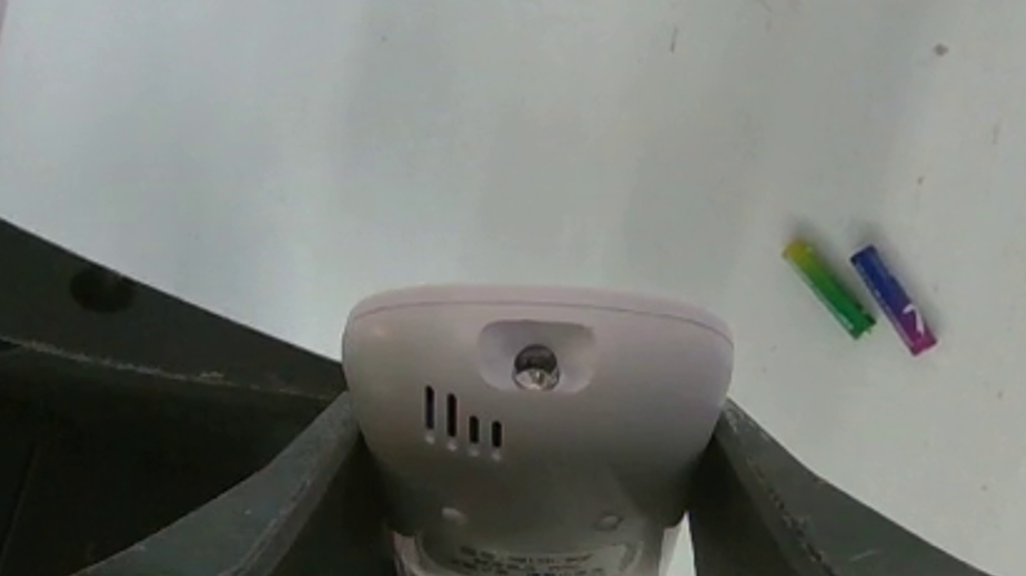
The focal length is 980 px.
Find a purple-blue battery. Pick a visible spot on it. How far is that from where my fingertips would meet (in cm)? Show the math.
Where the fingertips would meet: at (540, 418), depth ≈ 14.9 cm
Purple-blue battery: at (882, 288), depth ≈ 35.4 cm
Ahead = object depth − fingertip depth = 35.4 − 14.9 = 20.5 cm
Right of the fingertips ≈ 12.3 cm
Down from the fingertips ≈ -2.4 cm
Distance = √(ahead² + right² + down²) = √(20.5² + 12.3² + (-2.4)²) = 24.0 cm
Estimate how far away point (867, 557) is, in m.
0.085
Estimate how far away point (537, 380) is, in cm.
11.3
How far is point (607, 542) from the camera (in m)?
0.130
